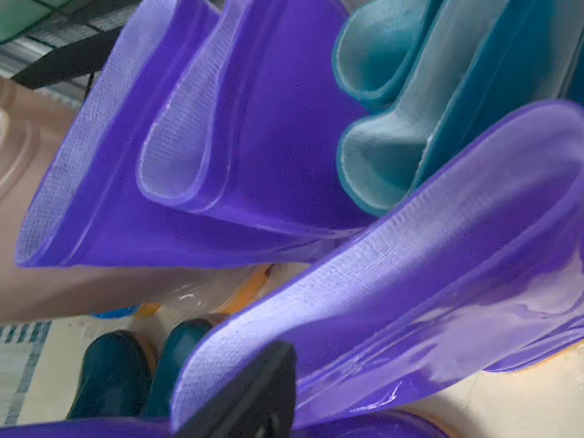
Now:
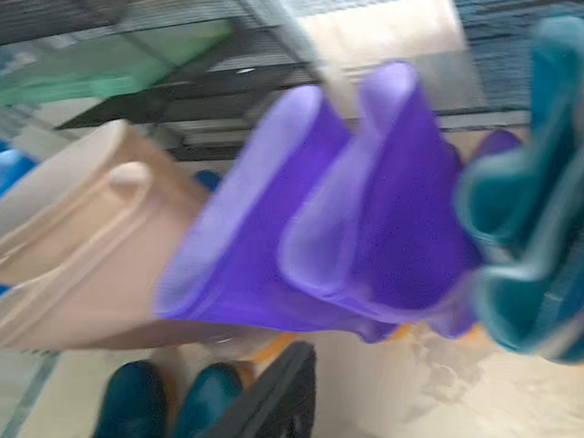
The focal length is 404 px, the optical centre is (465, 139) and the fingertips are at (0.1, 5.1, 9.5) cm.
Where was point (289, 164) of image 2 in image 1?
[153, 71]
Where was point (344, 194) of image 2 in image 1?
[206, 86]
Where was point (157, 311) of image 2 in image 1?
[18, 262]
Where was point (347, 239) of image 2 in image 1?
[209, 138]
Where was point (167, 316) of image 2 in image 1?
[29, 266]
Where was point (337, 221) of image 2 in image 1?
[200, 120]
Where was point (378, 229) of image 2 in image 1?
[261, 125]
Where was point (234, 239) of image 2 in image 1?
[94, 167]
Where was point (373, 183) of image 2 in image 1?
[246, 68]
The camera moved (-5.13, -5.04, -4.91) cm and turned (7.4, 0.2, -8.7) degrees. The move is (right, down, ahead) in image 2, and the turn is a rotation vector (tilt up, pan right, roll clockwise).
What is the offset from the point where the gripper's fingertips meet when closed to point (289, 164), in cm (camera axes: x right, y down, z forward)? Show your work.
Match in image 1: (153, 71)
Lens distortion: small
Without the rotation = (153, 71) rotated by (-7.4, -0.2, 8.7) degrees = (167, 78)
Parallax in x = 167 − 289 = -122 px
Pixels from centre = 167 − 465 = -298 px
Depth = (focal length × move right − pixels from centre × move ahead) ÷ parallax = (404 × (-5.13) − (-298) × (-4.91)) ÷ (-122) = (-2072.52 − 1463.18) ÷ (-122) = -3535.7 ÷ (-122) = 29.0 cm
Right of the camera = (x − centre x) × depth ÷ focal length = (289 − 465) × 29.0 ÷ 404 = -12.6 cm
Down from the camera = (y − centre y) × depth ÷ focal length = (164 − 139) × 29.0 ÷ 404 = 1.8 cm
From the fingertips = (right, down, depth) − fingertips = (-12.6, 1.8, 29.0) − (0.1, 5.1, 9.5) = (-12.7, -3.3, 19.5) cm
If I closed now, would that point be between the fingertips? no
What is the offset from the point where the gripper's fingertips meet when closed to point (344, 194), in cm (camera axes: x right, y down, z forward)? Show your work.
Match in image 1: (206, 86)
Lens distortion: small
Without the rotation = (206, 86) rotated by (-7.4, -0.2, 8.7) degrees = (215, 100)
Parallax in x = 215 − 344 = -129 px
Pixels from centre = 215 − 465 = -250 px
Depth = (focal length × move right − pixels from centre × move ahead) ÷ parallax = (404 × (-5.13) − (-250) × (-4.91)) ÷ (-129) = (-2072.52 − 1227.5) ÷ (-129) = -3300.02 ÷ (-129) = 25.6 cm
Right of the camera ≈ -7.6 cm
Down from the camera ≈ 3.3 cm
From the fingertips = (right, down, depth) − fingertips = (-7.6, 3.3, 25.6) − (0.1, 5.1, 9.5) = (-7.7, -1.8, 16.1) cm
If I closed now, would that point be between the fingertips? no
